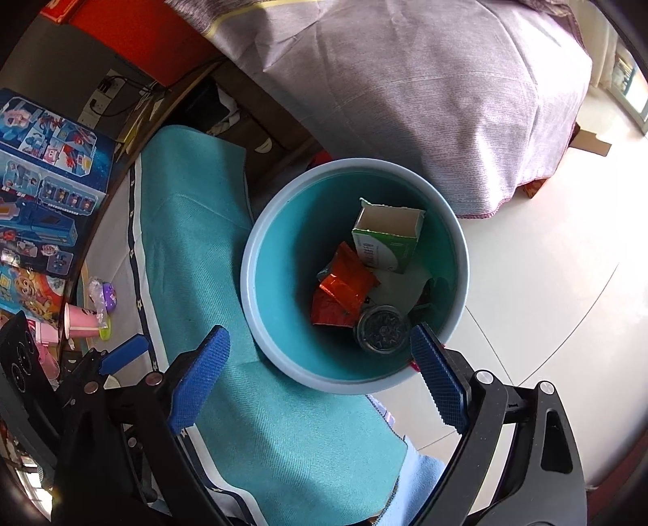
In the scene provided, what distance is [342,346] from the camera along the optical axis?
1.062 feet

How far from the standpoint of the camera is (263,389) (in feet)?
0.672

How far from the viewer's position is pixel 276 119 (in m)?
0.515

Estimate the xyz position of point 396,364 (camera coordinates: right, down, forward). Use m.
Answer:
(0.071, 0.098, 0.211)

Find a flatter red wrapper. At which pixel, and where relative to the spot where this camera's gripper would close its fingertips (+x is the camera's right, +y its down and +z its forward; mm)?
(329,312), offset (12, 34, 207)

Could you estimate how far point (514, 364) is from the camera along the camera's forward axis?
0.446 m

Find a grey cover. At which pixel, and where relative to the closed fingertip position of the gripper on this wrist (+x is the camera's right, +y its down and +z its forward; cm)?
(425, 93), offset (10.2, -20.1, 6.0)

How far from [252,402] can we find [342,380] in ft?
0.282

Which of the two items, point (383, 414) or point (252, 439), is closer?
point (252, 439)

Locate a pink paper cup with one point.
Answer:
(79,322)

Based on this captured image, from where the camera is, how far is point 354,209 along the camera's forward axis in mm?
317

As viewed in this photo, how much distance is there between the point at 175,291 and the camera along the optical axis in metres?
0.243

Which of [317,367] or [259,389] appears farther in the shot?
[317,367]

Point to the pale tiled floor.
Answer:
(546,308)

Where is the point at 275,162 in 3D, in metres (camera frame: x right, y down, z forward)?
(-0.123, -0.267, 0.634)

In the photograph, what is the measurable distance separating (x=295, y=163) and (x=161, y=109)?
1.321 ft

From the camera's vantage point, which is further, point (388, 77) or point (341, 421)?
point (341, 421)

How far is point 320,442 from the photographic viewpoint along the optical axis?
0.645 ft

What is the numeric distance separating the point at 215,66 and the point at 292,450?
1.898 ft

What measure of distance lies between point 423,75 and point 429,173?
10.8 cm

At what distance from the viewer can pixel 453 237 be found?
193 millimetres
